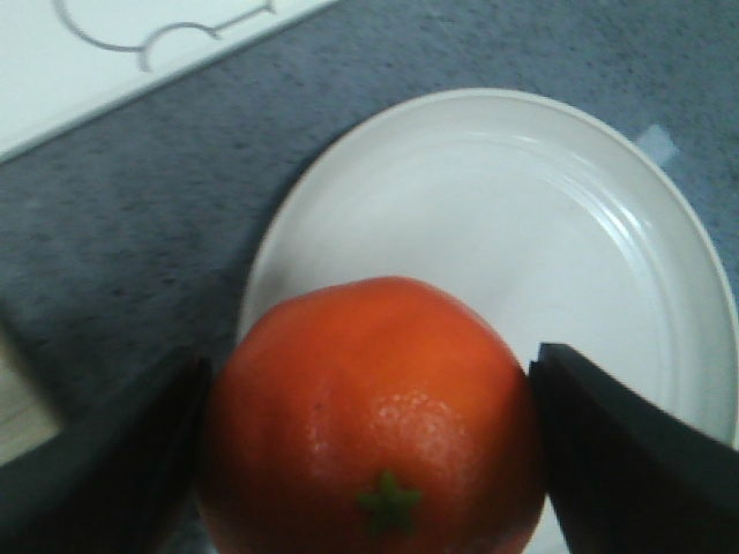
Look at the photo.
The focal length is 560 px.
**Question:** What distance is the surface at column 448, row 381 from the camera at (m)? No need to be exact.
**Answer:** About 0.09 m

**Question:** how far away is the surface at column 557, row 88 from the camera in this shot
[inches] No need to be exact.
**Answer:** About 11 in

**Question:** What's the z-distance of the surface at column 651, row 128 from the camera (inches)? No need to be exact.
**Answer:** About 11 in

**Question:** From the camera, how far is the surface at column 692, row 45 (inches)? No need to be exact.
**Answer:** About 12 in

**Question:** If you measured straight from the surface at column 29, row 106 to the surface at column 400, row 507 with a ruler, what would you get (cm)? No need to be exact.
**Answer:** About 18 cm

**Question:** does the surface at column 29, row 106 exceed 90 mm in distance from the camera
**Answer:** Yes

